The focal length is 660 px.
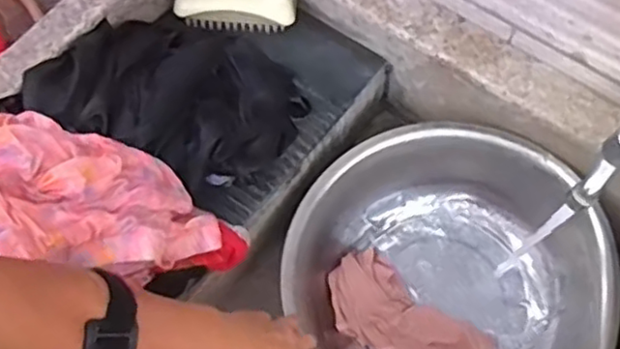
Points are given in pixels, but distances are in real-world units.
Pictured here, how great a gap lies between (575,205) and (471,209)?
0.217 meters

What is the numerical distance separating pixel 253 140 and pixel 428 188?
0.212m

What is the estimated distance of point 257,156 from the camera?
2.172ft

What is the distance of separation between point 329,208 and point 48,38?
1.044ft

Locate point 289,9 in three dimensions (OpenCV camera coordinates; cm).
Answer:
(-2.1, -18.1, 74.8)

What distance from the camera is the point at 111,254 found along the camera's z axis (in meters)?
0.525

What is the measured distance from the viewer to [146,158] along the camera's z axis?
59.9 centimetres

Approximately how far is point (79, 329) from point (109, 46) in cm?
34.4

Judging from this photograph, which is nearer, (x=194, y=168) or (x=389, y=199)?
(x=194, y=168)

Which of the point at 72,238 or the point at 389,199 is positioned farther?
the point at 389,199

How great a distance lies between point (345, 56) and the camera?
2.510 ft

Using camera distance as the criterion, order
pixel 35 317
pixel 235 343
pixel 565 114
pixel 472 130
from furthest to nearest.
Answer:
pixel 472 130, pixel 565 114, pixel 235 343, pixel 35 317

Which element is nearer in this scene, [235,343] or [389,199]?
[235,343]

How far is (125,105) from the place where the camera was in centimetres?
62.8

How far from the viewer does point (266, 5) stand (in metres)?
0.741

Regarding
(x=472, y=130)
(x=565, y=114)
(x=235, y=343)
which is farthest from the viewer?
(x=472, y=130)

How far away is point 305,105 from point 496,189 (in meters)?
0.236

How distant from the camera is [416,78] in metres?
0.756

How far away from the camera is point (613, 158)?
1.723 ft

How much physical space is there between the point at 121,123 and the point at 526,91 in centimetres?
37.3

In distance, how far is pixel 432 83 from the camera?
0.747 meters

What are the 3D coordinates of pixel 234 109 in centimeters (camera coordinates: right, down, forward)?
(-7.3, -6.3, 66.1)

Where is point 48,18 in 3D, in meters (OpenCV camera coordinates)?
(-0.248, -0.147, 0.661)
